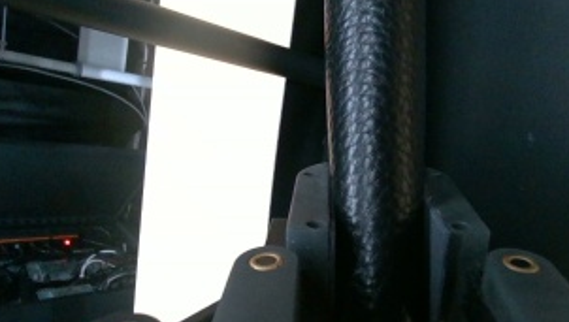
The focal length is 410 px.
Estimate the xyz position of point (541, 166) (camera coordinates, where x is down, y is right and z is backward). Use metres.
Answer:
(0.002, 0.088, -0.130)

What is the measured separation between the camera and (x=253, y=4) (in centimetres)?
25.7

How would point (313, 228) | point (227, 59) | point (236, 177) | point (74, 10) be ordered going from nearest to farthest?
point (313, 228)
point (74, 10)
point (227, 59)
point (236, 177)

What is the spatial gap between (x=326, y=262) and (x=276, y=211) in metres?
0.111

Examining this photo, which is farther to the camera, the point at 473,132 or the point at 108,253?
the point at 108,253

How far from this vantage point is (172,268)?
0.332m

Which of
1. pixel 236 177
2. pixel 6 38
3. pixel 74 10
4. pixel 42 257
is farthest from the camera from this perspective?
pixel 42 257

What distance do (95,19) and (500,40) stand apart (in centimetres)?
13.2

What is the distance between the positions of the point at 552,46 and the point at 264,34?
161mm

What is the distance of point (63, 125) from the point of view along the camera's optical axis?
1509 millimetres

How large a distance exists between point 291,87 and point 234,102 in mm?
98

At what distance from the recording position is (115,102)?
1.608m

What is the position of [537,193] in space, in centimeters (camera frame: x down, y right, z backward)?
(1.1, 8.7, -13.1)

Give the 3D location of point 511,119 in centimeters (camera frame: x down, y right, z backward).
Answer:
(-1.5, 8.1, -13.9)

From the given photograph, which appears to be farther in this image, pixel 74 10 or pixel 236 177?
pixel 236 177

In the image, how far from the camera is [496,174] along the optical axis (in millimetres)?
142

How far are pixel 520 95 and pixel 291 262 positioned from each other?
11.2 cm

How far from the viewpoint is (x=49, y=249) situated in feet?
5.178

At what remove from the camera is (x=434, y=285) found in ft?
0.255

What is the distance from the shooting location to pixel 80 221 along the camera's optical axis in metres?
1.625

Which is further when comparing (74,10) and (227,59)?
(227,59)

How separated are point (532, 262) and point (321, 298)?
1.53 inches

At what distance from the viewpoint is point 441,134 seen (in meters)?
0.159
